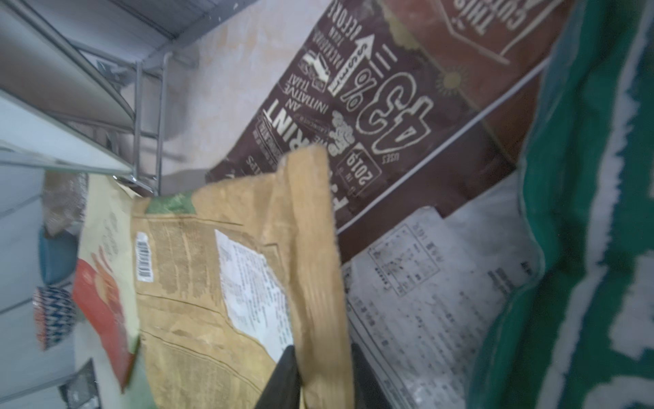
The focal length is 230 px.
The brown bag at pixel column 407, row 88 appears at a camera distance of 9.8 cm.
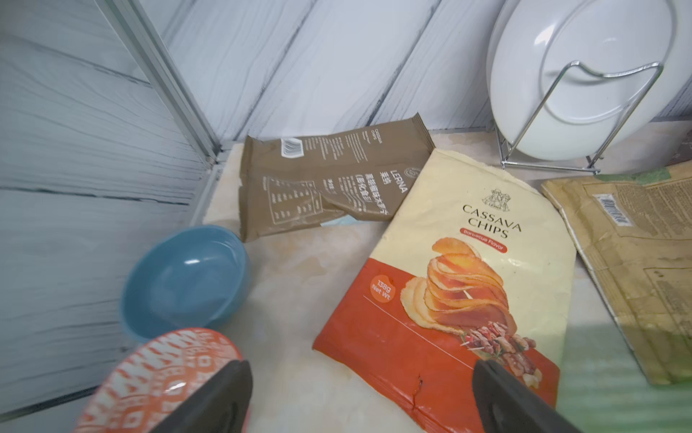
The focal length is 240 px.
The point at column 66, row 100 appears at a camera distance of 24.6 cm.
